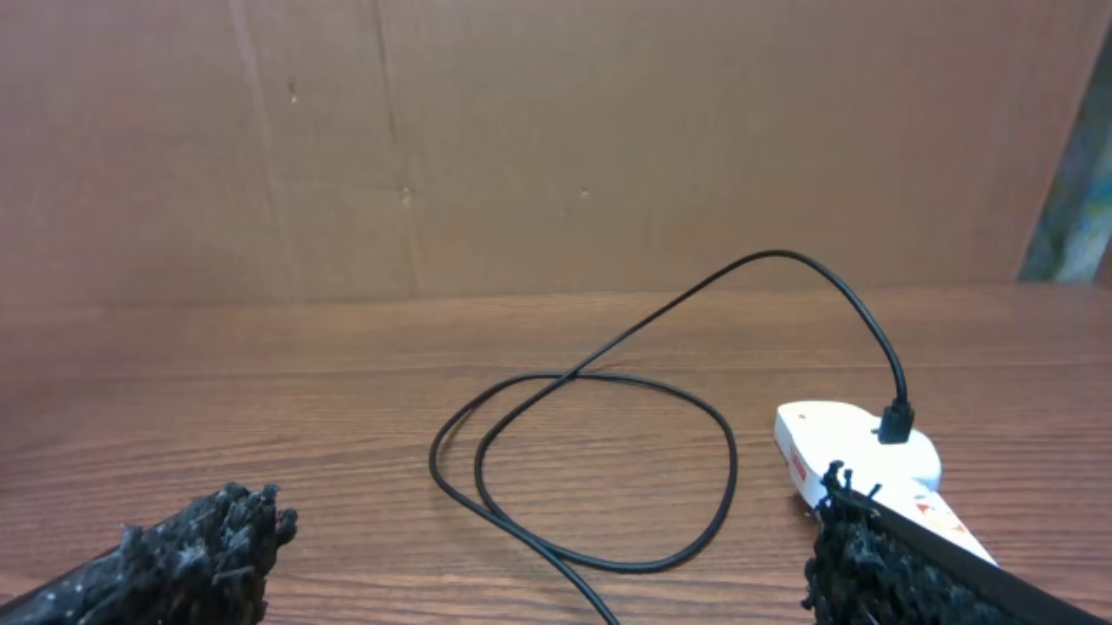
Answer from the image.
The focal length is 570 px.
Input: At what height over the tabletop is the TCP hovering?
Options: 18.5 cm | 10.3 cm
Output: 18.5 cm
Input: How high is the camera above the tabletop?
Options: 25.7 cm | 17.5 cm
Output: 25.7 cm
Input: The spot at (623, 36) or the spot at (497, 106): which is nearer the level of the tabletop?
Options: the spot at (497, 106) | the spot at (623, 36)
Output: the spot at (497, 106)
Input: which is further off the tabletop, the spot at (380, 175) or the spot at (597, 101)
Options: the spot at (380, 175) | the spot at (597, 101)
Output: the spot at (597, 101)
